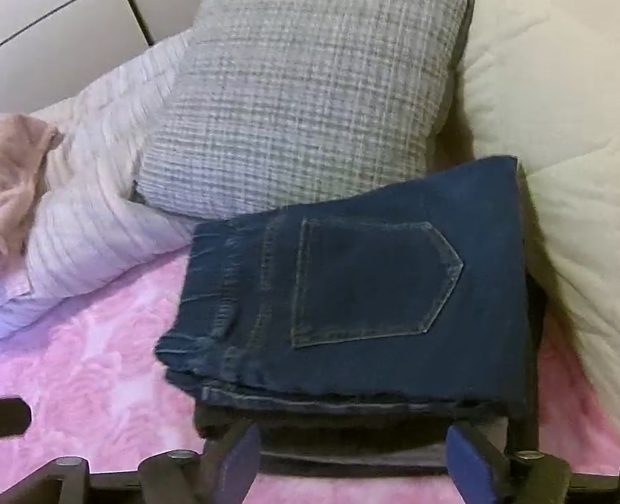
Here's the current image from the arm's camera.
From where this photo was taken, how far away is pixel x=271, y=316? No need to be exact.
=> Somewhere near 44 centimetres.
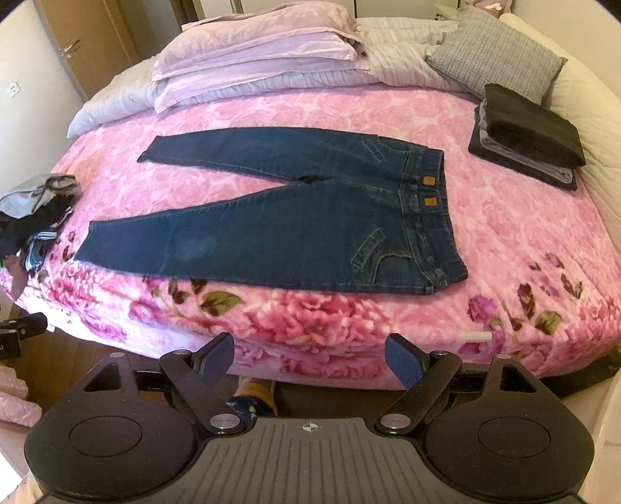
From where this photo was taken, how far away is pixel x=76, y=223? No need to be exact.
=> Somewhere near 61 centimetres.
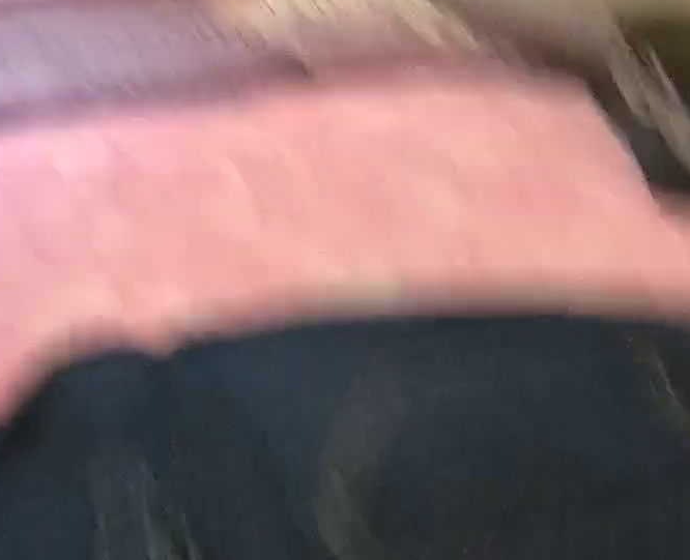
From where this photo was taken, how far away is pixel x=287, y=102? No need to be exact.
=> Somewhere near 61 centimetres.
